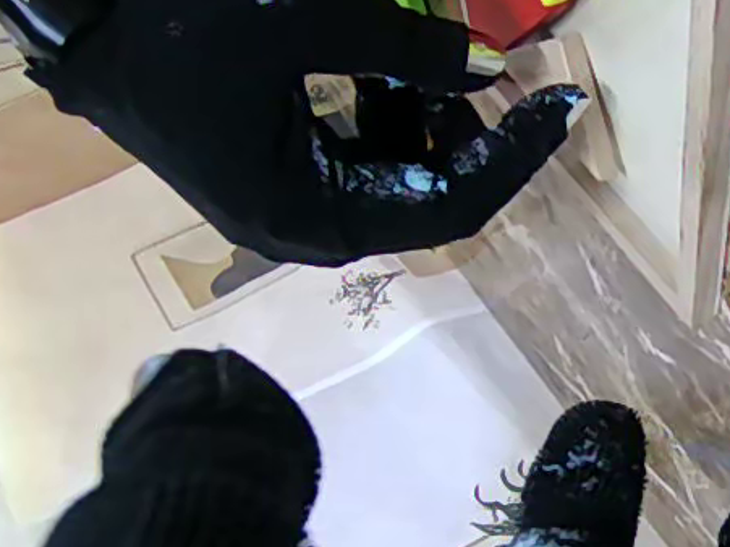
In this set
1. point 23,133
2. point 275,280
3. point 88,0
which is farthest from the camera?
point 23,133

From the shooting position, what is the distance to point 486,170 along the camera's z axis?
291 mm

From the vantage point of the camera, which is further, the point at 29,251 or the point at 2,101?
the point at 2,101

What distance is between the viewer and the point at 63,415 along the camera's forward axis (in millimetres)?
645

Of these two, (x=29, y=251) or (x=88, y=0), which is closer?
(x=88, y=0)

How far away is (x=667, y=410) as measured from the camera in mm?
359

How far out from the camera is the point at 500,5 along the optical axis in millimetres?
312

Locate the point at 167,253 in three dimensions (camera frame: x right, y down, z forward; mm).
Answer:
(-139, -11, 744)

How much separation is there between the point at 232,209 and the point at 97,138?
23.28 inches

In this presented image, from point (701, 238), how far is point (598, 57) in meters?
0.07

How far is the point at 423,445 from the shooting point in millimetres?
598

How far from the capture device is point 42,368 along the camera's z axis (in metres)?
0.68

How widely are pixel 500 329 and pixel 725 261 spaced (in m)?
0.33

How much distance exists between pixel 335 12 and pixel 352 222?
0.198ft

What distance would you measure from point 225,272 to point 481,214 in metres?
0.45

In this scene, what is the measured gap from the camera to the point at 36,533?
0.58 m

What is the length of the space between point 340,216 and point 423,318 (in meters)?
0.38

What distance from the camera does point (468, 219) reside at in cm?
29.4

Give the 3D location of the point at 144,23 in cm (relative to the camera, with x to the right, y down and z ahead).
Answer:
(-5.6, -6.7, 28.3)

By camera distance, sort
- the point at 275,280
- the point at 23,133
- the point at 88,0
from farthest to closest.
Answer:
the point at 23,133
the point at 275,280
the point at 88,0

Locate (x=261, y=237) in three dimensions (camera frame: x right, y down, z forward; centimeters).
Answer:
(-2.9, -1.0, 29.7)

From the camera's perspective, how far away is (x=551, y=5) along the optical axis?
276mm
